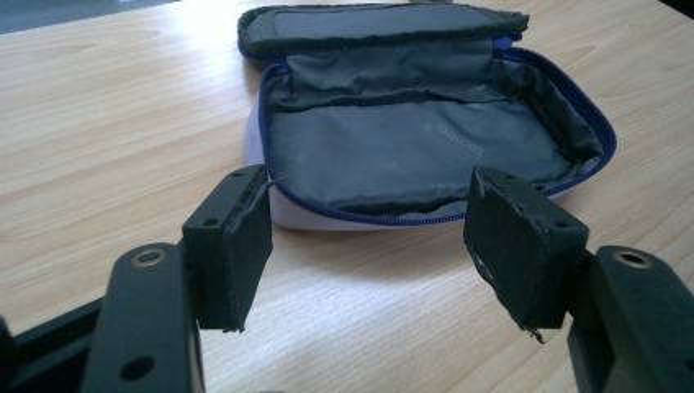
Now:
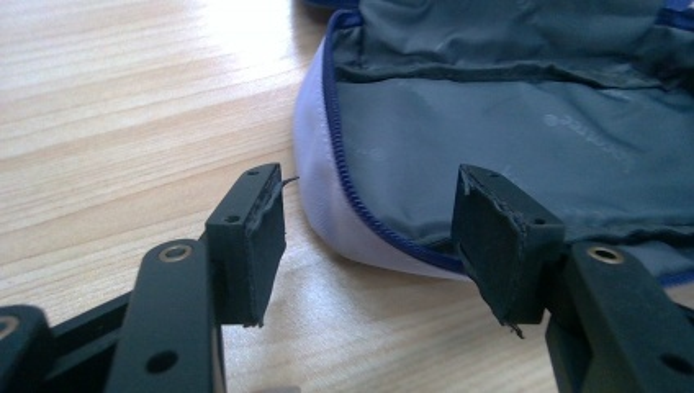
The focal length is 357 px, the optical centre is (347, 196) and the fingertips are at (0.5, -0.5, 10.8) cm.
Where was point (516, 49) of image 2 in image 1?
[404, 81]
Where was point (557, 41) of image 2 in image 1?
[431, 74]
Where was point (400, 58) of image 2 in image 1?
[320, 93]
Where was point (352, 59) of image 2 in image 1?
[286, 97]
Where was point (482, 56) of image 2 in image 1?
[379, 87]
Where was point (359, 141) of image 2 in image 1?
[290, 152]
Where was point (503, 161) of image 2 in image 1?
[392, 157]
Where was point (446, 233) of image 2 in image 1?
[352, 205]
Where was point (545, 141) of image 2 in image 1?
[423, 142]
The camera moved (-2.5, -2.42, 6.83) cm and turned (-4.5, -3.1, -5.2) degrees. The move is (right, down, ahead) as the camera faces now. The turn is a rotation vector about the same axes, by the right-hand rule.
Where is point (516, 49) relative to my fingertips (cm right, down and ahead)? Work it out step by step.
In image 1: (404, 81)
Lens distortion: small
Corrected for the turn = (404, 81) rotated by (4.5, 3.1, 5.2) degrees = (438, 55)
Disparity in x = 438 − 516 = -78 px
Pixels from centre = 438 − 347 = 91 px
Depth = (focal length × move right − pixels from centre × move ahead) / disparity = (357 × (-2.5) − 91 × 6.83) / (-78) = (-892.5 − 621.53) / (-78) = -1514.03 / (-78) = 19.4 cm
Right of the camera ≈ 9.3 cm
Down from the camera ≈ -8.1 cm
From the fingertips = (right, down, depth) − fingertips = (9.3, -8.1, 19.4) − (0.5, -0.5, 10.8) = (8.8, -7.6, 8.6) cm
Between the fingers? no
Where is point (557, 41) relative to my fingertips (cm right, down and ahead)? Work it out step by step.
In image 1: (431, 74)
Lens distortion: small
Corrected for the turn = (431, 74) rotated by (4.5, 3.1, 5.2) degrees = (467, 49)
Disparity in x = 467 − 557 = -90 px
Pixels from centre = 467 − 347 = 120 px
Depth = (focal length × move right − pixels from centre × move ahead) / disparity = (357 × (-2.5) − 120 × 6.83) / (-90) = (-892.5 − 819.6) / (-90) = -1712.1 / (-90) = 19.0 cm
Right of the camera ≈ 11.3 cm
Down from the camera ≈ -8.4 cm
From the fingertips = (right, down, depth) − fingertips = (11.3, -8.4, 19.0) − (0.5, -0.5, 10.8) = (10.8, -7.9, 8.2) cm
Between the fingers? no
